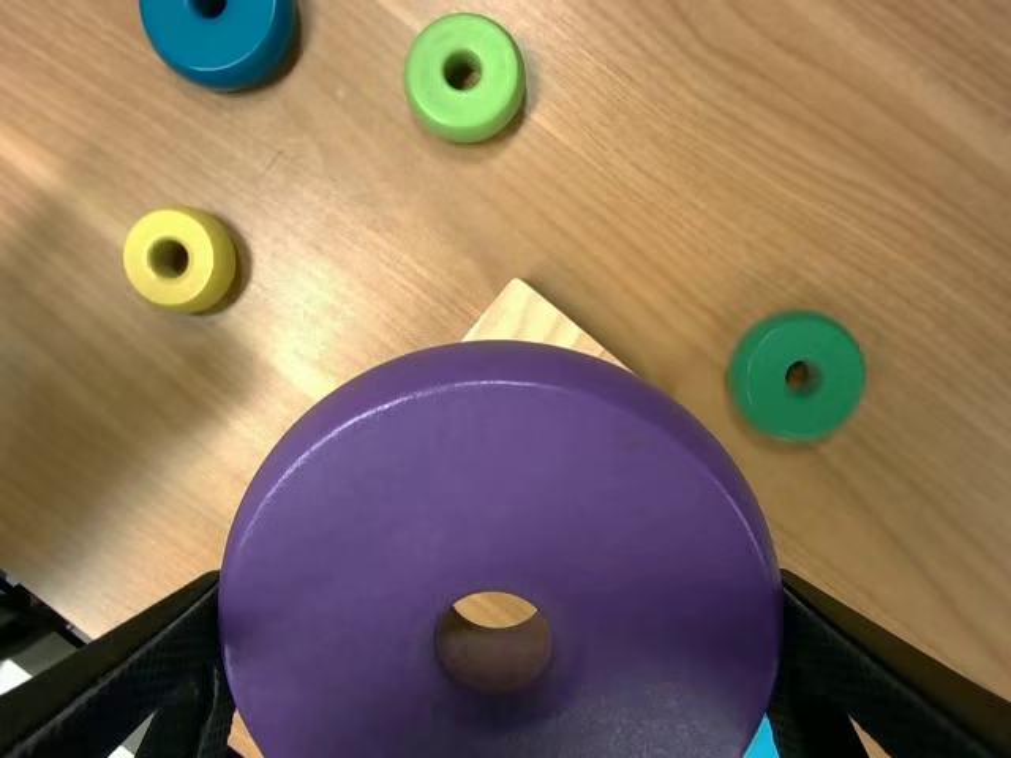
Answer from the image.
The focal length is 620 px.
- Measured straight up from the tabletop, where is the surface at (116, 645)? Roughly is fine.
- 0.23 metres
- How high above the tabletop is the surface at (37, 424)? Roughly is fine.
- 0.00 metres
